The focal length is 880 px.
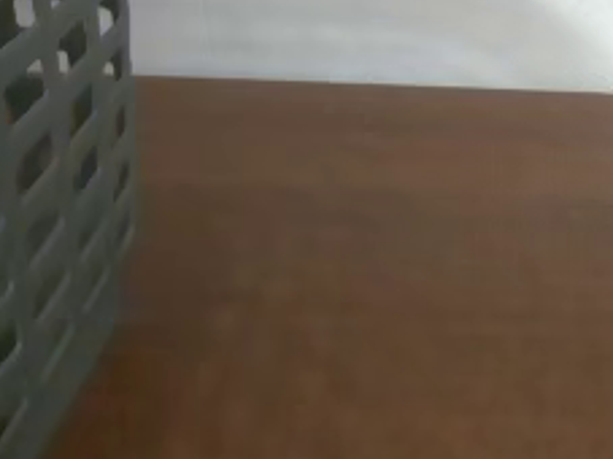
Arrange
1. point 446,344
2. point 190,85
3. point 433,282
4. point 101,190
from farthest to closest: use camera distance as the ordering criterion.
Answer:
point 190,85 > point 433,282 > point 446,344 > point 101,190

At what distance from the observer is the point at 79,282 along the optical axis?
1.113ft

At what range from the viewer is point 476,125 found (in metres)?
0.564

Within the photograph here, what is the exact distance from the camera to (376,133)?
558mm

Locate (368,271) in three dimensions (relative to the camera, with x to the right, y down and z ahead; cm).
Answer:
(3.1, 2.0, 42.9)

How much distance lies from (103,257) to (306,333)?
3.55 inches

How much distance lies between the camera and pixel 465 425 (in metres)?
0.337

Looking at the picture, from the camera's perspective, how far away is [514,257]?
17.04 inches

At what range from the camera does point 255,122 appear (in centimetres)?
58.1

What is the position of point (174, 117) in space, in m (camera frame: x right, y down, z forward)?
(-0.083, -0.073, 0.590)

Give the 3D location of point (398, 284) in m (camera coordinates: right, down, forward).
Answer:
(0.045, 0.026, 0.419)

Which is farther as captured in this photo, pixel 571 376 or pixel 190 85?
pixel 190 85

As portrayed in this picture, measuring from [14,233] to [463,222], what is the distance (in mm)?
252

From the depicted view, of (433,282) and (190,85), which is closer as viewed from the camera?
(433,282)

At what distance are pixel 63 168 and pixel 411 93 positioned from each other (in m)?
0.348

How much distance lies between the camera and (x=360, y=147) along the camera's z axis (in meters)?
0.544

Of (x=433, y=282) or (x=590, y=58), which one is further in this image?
(x=590, y=58)

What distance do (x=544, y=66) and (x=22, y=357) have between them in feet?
1.404

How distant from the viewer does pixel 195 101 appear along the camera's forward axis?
615 mm

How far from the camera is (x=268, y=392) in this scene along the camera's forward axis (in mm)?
362

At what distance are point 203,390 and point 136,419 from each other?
2.8cm

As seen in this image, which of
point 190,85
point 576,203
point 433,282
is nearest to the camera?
point 433,282

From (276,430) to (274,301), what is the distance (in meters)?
0.084
